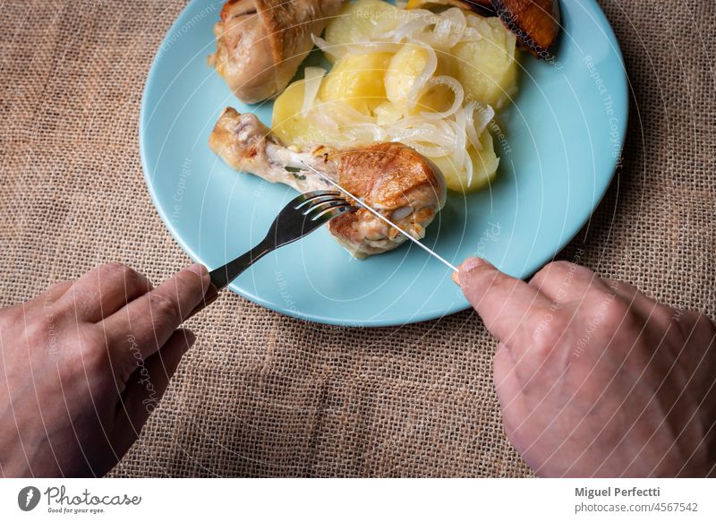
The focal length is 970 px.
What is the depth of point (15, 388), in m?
0.422
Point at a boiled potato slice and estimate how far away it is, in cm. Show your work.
Position in the image: (488, 63)
Edge pixels: (485, 19), (492, 106)
Size in the image = sqrt((492 - 485)**2 + (106 - 19)**2) = 87 px
Real size ~ 4.8 cm
Distance from the camera = focal length * real size / size in the image = 970 * 4.8 / 87 = 53.5 cm
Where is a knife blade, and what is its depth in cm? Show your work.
Position in the image: (379, 217)
Edge pixels: (301, 161), (456, 270)
Size in the image = sqrt((456 - 301)**2 + (270 - 161)**2) = 189 px
Real size ~ 9.7 cm
Distance from the camera = focal length * real size / size in the image = 970 * 9.7 / 189 = 49.8 cm
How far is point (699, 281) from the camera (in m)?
0.519
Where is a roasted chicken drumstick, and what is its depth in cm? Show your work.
Position in the image: (350, 169)
Edge pixels: (212, 133), (436, 212)
Size in the image = sqrt((436 - 212)**2 + (212 - 133)**2) = 238 px
Real size ~ 12.4 cm
Distance from the camera = focal length * real size / size in the image = 970 * 12.4 / 238 = 50.5 cm
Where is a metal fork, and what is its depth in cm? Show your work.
Position in the image: (281, 234)
Edge pixels: (190, 316), (340, 192)
Size in the image = sqrt((340 - 190)**2 + (316 - 192)**2) = 195 px
Real size ~ 10.1 cm
Distance from the camera = focal length * real size / size in the image = 970 * 10.1 / 195 = 50.2 cm
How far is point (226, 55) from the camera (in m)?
0.548
